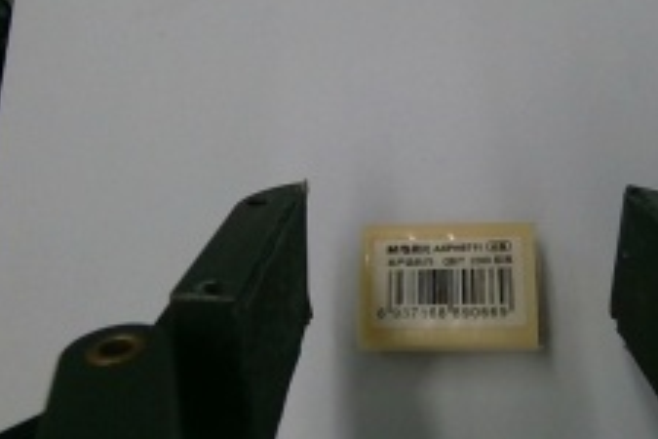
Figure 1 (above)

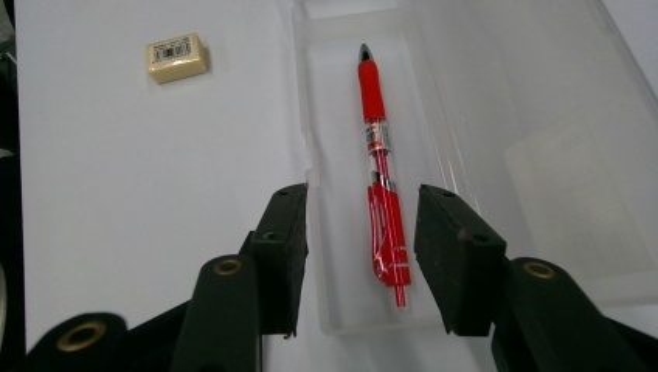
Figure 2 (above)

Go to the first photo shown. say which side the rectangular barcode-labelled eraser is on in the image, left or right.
Right
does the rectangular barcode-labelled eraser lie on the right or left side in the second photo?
Left
